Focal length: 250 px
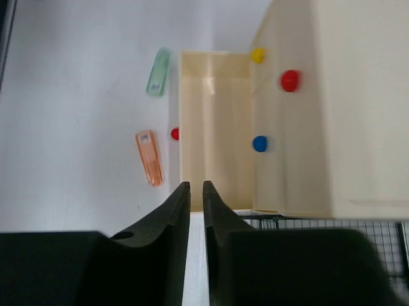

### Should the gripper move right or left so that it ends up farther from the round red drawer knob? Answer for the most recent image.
left

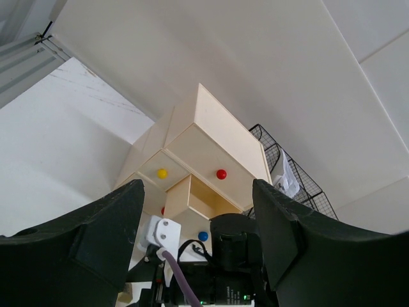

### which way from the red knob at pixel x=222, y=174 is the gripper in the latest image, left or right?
left

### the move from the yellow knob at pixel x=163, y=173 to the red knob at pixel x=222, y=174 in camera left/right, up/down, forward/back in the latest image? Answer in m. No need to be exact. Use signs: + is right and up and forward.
[0.11, 0.00, -0.01]

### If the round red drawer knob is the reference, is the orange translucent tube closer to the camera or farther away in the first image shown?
farther

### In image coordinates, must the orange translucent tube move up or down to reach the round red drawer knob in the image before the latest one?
up

